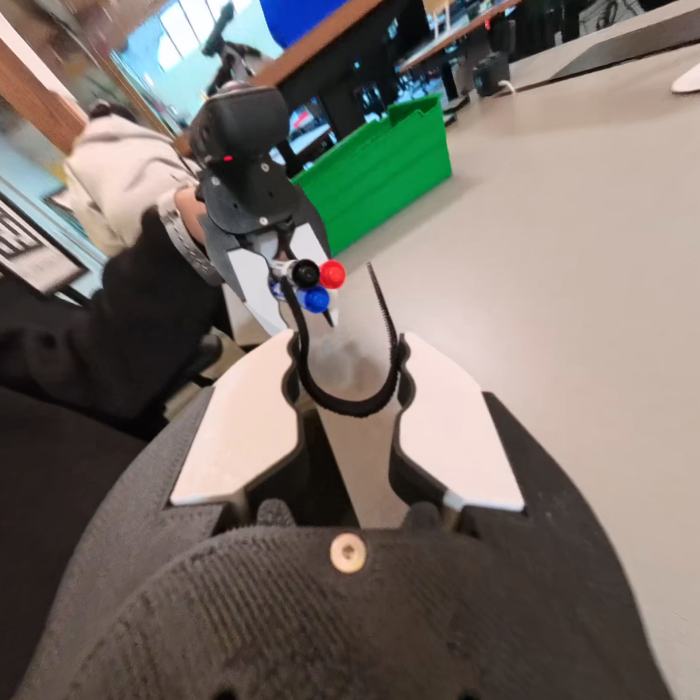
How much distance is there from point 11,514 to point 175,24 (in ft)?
21.99

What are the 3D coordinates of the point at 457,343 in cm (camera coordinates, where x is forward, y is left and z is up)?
(23.3, -8.5, 0.5)

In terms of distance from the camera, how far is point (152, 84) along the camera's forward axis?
14.877 feet

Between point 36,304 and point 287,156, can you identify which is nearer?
point 36,304

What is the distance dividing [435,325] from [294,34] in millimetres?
763

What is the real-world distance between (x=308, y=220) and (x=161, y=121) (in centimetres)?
600.3

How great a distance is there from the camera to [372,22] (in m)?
0.64

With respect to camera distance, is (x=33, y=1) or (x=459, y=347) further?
(x=33, y=1)

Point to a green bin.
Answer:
(378, 174)

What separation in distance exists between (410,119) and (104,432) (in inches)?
20.15

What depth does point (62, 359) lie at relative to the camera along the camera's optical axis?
30.5 cm

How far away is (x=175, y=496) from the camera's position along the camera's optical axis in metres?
0.06

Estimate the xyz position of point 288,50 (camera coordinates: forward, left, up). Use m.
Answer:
(0.591, 0.124, 0.603)

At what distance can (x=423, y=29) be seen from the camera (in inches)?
30.76

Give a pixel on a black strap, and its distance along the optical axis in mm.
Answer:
(348,407), 134 mm

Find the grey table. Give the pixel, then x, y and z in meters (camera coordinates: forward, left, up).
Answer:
(549, 265), at (0.236, -0.160, 0.068)

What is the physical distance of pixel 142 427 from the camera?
36.7 cm

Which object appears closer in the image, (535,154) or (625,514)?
(625,514)

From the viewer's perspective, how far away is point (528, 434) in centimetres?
7.9

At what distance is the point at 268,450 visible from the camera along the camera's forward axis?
7.3 centimetres
